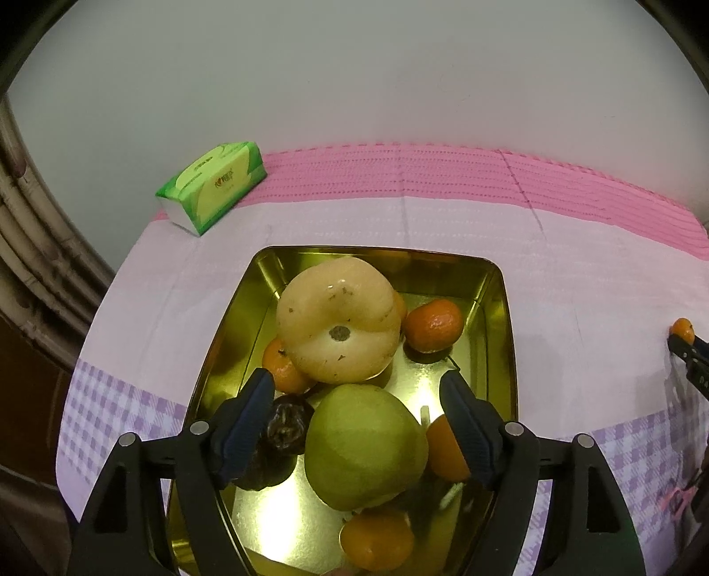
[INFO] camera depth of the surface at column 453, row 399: 9.0 centimeters
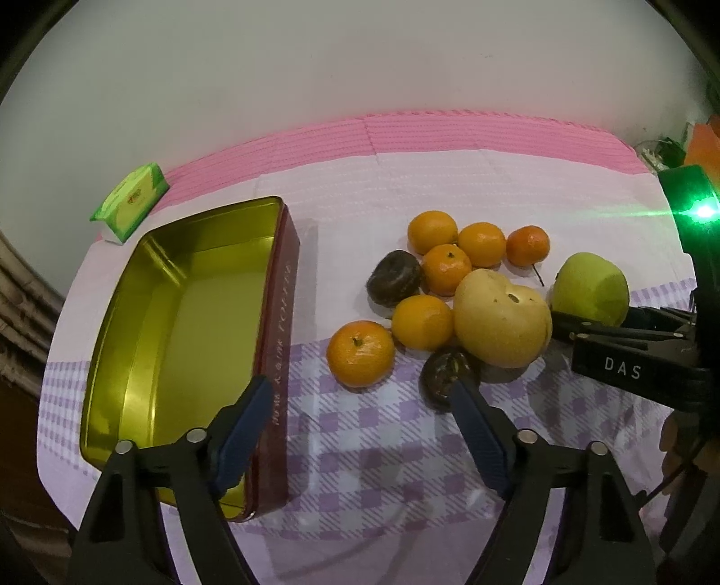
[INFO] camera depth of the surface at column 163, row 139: 34.8 centimeters
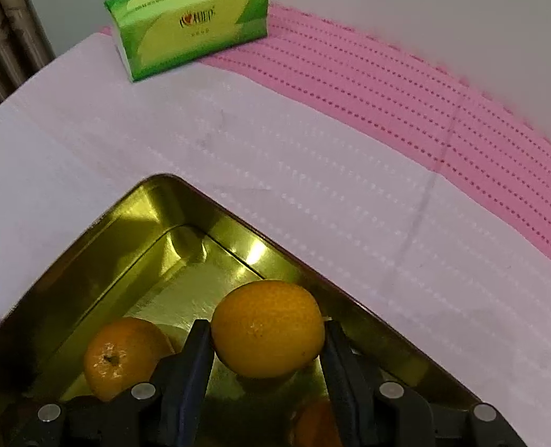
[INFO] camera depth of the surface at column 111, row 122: 22.2 centimeters
